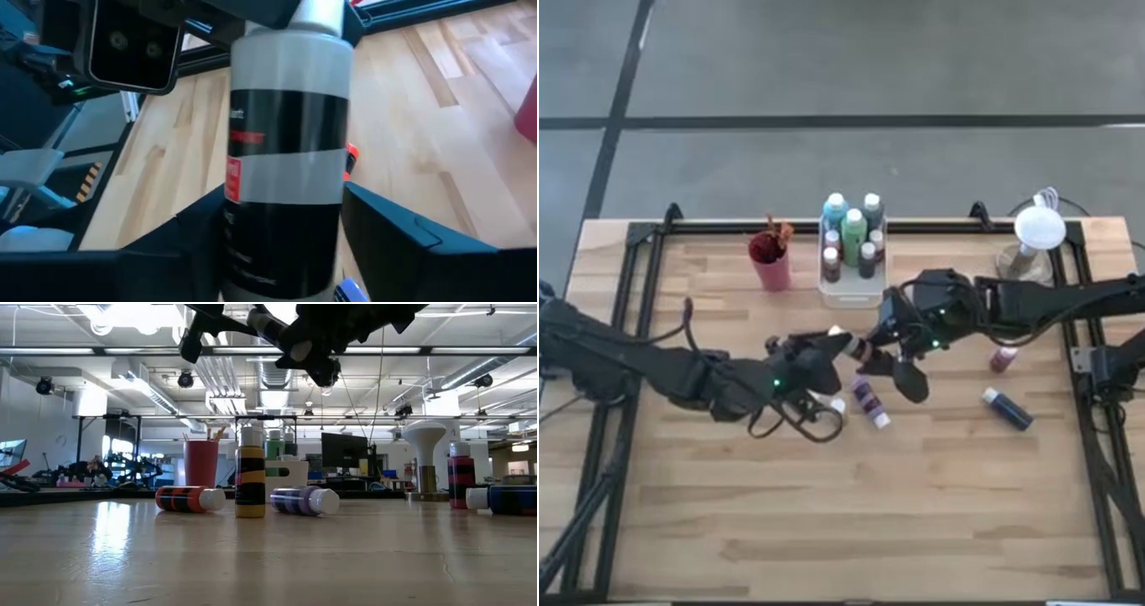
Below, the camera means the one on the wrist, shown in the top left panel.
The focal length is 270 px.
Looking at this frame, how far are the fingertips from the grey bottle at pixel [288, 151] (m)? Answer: approx. 0.043 m
